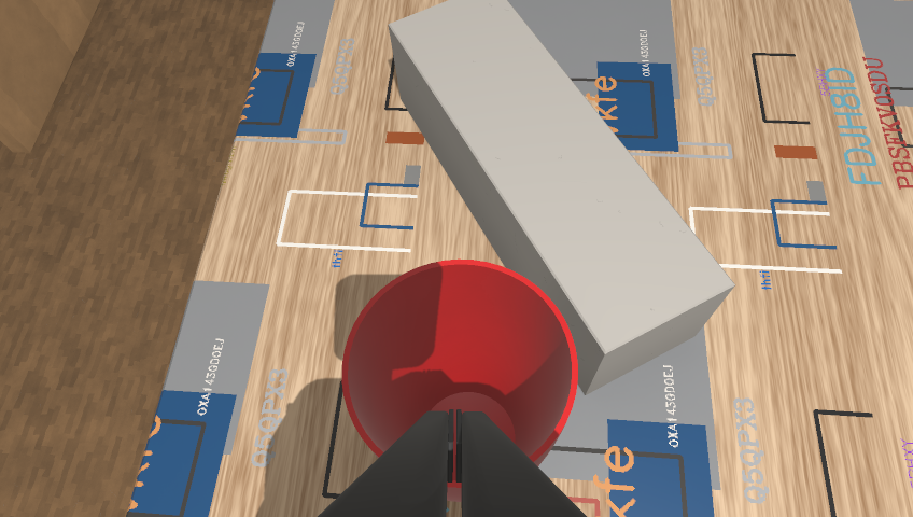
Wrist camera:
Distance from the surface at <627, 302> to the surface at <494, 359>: 6 centimeters
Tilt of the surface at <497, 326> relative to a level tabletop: 85 deg
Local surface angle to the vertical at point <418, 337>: 6 deg
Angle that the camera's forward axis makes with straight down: 28 deg
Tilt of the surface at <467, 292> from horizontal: 88 deg
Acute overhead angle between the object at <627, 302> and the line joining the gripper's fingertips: 62 deg
